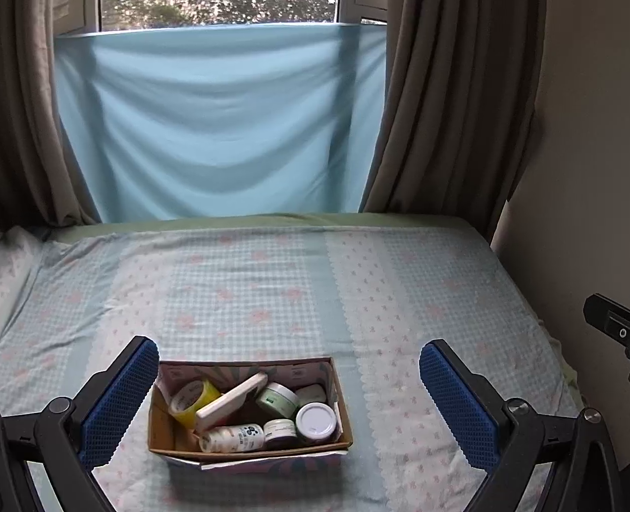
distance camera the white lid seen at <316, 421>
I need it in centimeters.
I'd say 50.6 centimetres.

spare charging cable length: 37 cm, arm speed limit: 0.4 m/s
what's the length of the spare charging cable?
37 cm

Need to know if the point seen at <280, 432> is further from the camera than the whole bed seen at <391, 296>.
no

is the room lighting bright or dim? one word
Dim

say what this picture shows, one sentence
A robot gripper with two blue-padded fingers is over a bed, with an open cardboard box of jars and other small items between them.

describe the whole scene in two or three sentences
A bed with a pale blue and white patterned sheet fills most of the view, and an open box of small containers sits on it near the gripper. Behind the bed, a light blue cloth covers most of a window, with dark curtains on both sides. A plain wall runs along the right.

